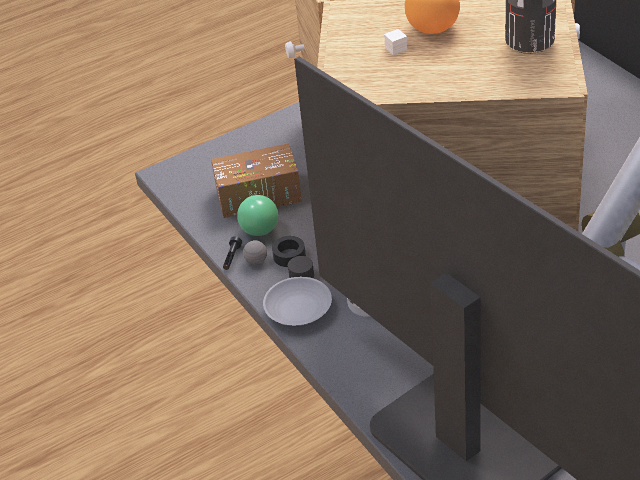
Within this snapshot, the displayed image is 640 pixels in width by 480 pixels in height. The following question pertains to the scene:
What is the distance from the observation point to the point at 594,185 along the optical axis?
6.389 feet

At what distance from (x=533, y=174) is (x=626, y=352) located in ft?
1.608

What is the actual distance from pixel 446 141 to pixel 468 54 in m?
0.128

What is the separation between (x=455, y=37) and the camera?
67.30 inches

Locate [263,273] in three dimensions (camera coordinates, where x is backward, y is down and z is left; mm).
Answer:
(-1861, 50, 84)

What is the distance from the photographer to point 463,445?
154.1 centimetres

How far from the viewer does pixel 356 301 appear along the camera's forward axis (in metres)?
1.650

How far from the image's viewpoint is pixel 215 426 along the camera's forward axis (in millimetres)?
2871

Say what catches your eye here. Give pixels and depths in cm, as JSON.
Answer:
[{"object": "ball", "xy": [255, 252], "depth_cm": 185.3}, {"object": "monitor", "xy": [473, 302], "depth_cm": 138.5}]

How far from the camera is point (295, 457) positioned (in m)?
2.784

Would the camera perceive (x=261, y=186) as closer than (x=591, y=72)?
Yes

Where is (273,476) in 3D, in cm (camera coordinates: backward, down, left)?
(-275.0, 52.0, 10.2)

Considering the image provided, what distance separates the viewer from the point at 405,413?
1.624m

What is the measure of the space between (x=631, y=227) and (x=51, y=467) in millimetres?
1635

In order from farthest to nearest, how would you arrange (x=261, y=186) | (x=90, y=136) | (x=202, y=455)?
(x=90, y=136) > (x=202, y=455) > (x=261, y=186)

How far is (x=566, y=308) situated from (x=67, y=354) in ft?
6.645

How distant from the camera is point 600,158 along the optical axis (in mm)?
1996

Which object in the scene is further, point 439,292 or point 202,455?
point 202,455
